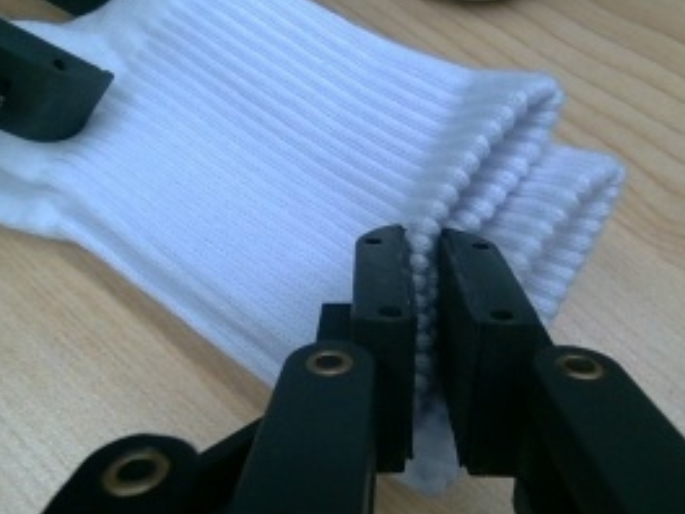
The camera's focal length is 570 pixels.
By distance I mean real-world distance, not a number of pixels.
The distance from the point at [198, 73] to the point at [234, 346] is 0.072 m.
Looking at the point at [538, 58] and the point at [486, 297], the one further back is the point at [538, 58].
In camera coordinates, the point at [128, 175] has a depth of 0.128 m.
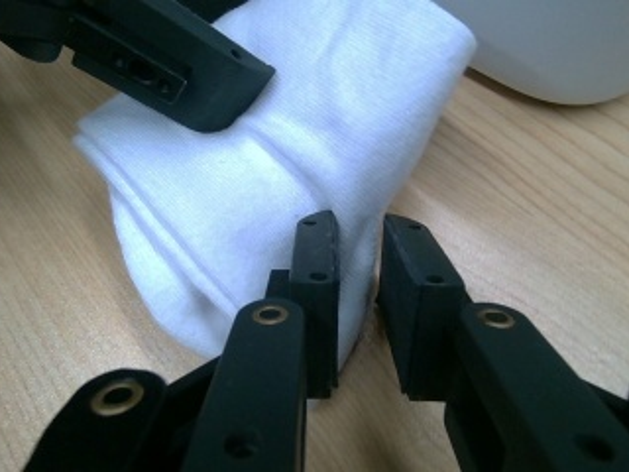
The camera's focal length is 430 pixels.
The distance from the point at [142, 225] to the point at [315, 268] is 0.064 m.
Looking at the point at [315, 268] and the point at [545, 138], the one further back is the point at [545, 138].
In camera coordinates, the point at [26, 421] has a depth of 0.104 m.
